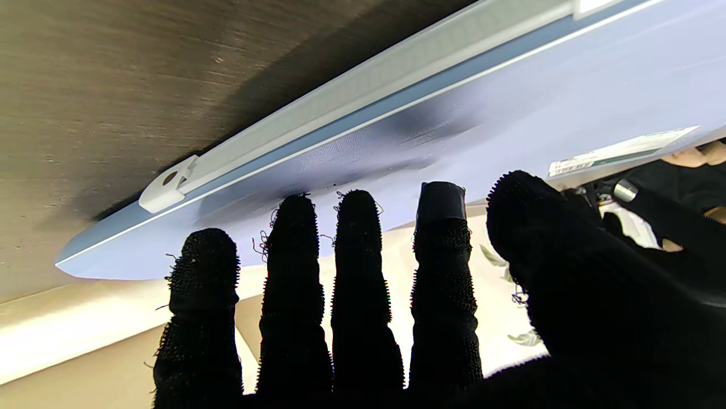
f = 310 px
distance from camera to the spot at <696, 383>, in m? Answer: About 0.042 metres
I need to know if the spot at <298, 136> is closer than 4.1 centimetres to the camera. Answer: No
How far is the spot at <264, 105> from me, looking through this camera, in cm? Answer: About 10.6 centimetres
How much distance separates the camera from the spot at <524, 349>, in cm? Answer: About 71.3 centimetres
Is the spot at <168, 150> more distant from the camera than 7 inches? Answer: No
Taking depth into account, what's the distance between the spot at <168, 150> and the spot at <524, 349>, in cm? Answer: About 83.2 centimetres
